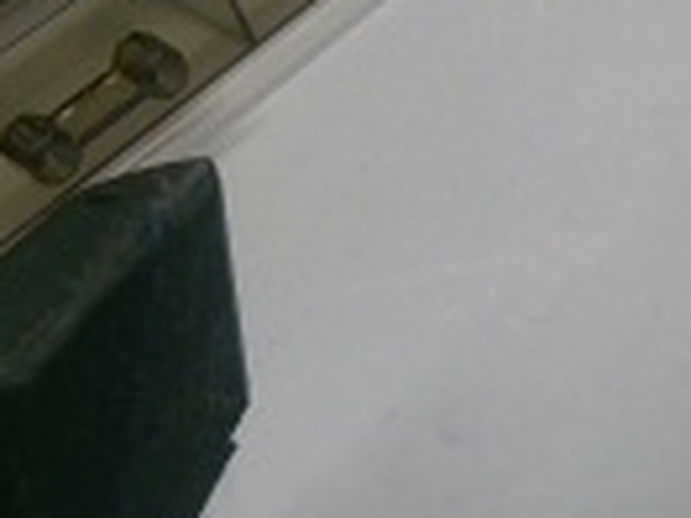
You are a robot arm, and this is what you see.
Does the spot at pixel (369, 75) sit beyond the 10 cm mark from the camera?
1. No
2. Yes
2
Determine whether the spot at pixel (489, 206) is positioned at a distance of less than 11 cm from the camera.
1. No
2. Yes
1
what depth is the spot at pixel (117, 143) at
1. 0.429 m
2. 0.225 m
2
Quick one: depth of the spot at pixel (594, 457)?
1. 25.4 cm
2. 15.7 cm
2
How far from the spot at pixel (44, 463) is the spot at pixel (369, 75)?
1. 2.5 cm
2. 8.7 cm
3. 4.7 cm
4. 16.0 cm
4
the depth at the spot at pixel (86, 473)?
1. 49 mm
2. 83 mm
2
